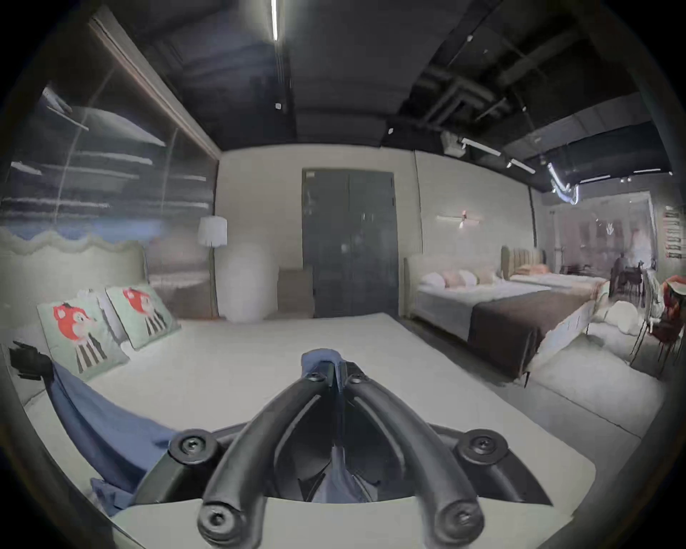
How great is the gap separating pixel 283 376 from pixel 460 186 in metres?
4.04

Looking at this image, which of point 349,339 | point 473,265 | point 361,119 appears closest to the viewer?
point 349,339

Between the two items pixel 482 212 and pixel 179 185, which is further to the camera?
pixel 482 212

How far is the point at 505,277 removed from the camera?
3.29 meters

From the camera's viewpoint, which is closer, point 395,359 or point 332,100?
point 395,359

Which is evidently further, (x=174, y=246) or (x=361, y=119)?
(x=361, y=119)

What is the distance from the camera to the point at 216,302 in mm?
2643

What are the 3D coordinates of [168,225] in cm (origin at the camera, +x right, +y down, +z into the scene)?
(-183.4, -52.6, 157.4)

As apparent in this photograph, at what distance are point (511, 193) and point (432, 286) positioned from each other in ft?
11.29

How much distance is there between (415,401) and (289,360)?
51.4cm

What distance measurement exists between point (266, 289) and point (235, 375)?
2318 millimetres

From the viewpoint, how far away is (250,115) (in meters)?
2.57

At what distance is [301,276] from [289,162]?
1942 mm

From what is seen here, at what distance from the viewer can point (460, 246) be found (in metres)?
3.22

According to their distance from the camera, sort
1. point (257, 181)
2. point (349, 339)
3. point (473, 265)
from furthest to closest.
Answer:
point (473, 265), point (257, 181), point (349, 339)

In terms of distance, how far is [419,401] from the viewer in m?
0.48

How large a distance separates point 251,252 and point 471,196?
4.00 metres

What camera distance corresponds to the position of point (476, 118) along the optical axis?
2.51m

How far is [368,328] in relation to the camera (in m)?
1.17

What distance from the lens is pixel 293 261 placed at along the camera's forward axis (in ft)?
9.42

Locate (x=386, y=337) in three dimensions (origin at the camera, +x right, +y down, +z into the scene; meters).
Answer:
(0.227, 0.321, 1.009)

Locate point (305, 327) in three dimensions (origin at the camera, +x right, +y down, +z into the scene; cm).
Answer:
(-22.7, 31.8, 119.8)

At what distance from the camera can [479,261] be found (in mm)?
3250
